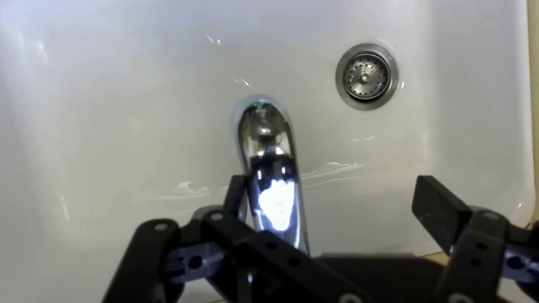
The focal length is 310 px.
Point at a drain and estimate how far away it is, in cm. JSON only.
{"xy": [365, 75], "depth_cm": 52.0}
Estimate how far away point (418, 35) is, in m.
0.51
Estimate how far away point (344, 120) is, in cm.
52.4
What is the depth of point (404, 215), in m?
0.50
